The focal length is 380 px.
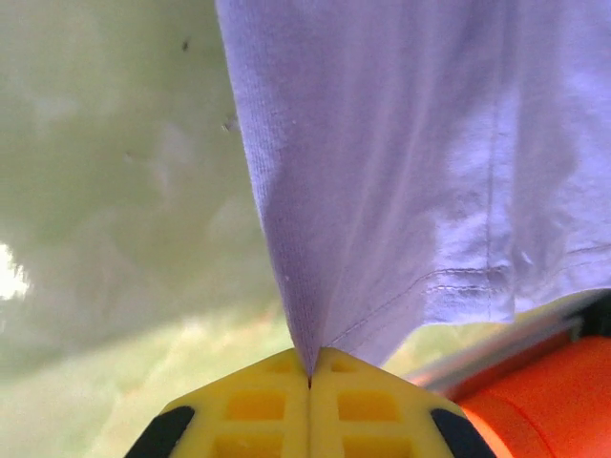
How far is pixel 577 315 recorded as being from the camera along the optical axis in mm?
220

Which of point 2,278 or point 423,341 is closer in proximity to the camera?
point 2,278

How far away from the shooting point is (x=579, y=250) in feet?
0.559

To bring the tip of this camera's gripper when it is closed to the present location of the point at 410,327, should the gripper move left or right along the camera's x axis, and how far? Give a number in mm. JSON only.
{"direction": "right", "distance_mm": 40}

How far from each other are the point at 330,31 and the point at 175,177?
53mm

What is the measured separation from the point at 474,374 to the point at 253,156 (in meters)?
0.162

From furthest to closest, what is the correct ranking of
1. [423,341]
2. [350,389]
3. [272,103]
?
[423,341]
[272,103]
[350,389]

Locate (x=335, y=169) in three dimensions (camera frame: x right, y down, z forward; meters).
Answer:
(0.008, -0.017, 0.105)

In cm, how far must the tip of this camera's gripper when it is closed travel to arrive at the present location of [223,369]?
4.2

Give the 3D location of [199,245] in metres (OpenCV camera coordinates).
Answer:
(-0.029, 0.005, 0.103)

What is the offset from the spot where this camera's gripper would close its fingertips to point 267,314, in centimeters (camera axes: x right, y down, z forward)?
(-1.3, -0.2, 2.7)

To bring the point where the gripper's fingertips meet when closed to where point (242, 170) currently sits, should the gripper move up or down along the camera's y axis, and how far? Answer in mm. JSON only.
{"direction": "up", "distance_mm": 45}

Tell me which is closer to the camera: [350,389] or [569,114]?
[350,389]

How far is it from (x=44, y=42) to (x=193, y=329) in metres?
0.079

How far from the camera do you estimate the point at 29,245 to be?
0.085 m

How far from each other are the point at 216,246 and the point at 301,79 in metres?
0.050

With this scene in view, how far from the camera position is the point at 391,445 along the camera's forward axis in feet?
0.191

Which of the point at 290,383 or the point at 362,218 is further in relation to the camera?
the point at 362,218

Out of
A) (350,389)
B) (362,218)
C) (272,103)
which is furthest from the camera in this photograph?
(362,218)

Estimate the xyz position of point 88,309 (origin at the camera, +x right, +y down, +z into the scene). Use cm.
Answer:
(-5.6, 2.1, 9.6)

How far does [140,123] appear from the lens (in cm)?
8.6

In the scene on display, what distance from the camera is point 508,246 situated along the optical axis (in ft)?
0.482

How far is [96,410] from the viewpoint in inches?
4.23

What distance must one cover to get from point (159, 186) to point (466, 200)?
103 mm

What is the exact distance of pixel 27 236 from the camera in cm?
8.4

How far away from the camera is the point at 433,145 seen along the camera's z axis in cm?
12.2
